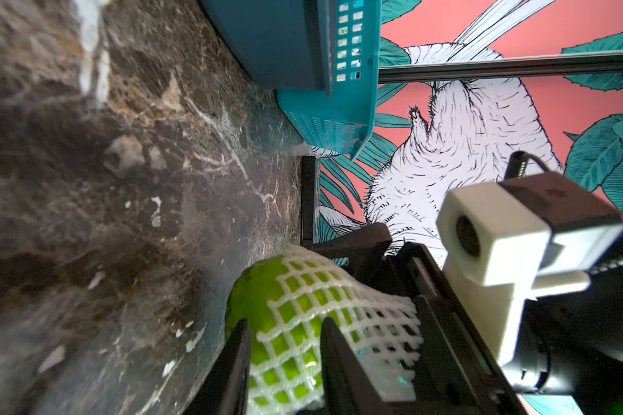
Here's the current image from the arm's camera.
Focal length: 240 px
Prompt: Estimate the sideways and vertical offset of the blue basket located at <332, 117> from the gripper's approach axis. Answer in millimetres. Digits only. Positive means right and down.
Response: (52, -38)

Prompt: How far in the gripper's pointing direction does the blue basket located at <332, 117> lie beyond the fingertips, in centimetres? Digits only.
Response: 20.4

